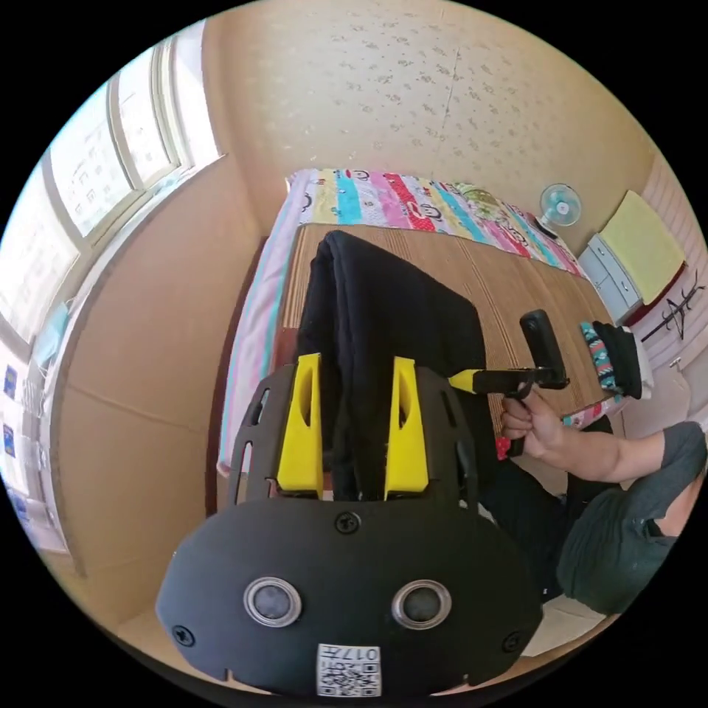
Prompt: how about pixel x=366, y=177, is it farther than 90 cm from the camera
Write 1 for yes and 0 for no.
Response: 1

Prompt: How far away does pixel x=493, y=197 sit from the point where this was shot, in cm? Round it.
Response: 121 cm

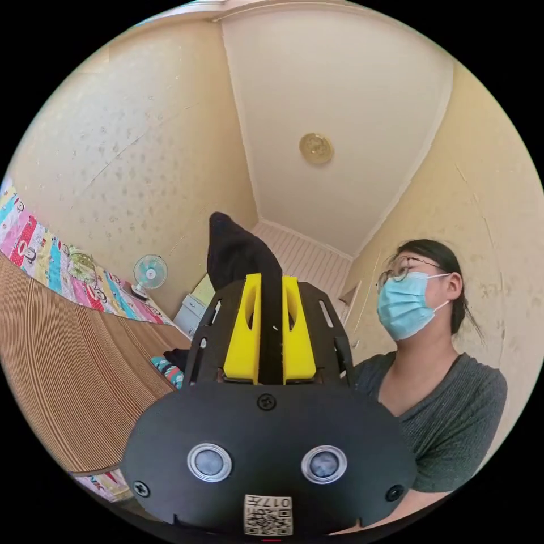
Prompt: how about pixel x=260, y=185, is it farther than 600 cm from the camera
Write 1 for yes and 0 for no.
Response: 0

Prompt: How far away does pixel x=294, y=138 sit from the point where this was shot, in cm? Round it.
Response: 182 cm

